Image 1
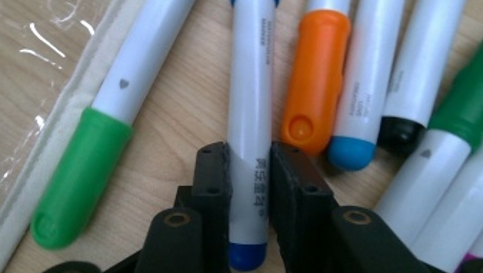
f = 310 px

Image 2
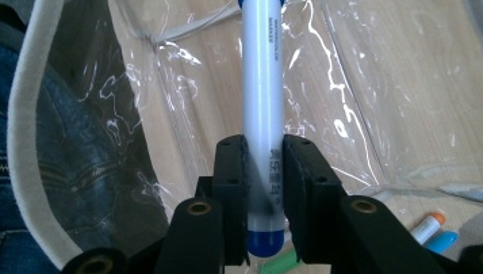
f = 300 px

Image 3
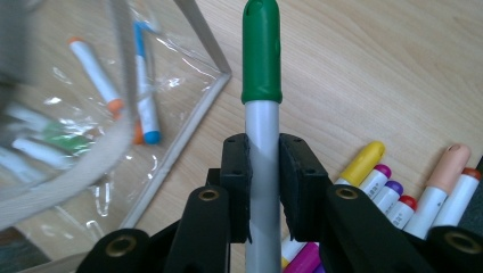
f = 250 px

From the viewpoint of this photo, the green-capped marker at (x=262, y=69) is 108 mm away.
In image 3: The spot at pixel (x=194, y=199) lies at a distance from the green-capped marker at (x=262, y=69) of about 65 mm.
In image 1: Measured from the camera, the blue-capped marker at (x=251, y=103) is 86 mm away.
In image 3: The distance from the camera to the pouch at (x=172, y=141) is 235 mm.
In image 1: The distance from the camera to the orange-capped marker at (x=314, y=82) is 104 mm.
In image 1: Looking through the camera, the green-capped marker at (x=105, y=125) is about 96 mm away.
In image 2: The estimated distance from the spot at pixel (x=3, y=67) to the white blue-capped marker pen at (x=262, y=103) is 333 mm.
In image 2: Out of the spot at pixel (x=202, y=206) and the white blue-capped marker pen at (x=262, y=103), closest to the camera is the spot at pixel (x=202, y=206).
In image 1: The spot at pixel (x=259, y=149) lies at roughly 86 mm from the camera.
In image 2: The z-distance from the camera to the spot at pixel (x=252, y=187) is 108 mm.
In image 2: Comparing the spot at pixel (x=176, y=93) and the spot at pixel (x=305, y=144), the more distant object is the spot at pixel (x=176, y=93).
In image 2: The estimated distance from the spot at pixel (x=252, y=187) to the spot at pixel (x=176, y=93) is 222 mm.
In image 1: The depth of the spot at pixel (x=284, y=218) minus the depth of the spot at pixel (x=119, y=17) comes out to -32 mm.
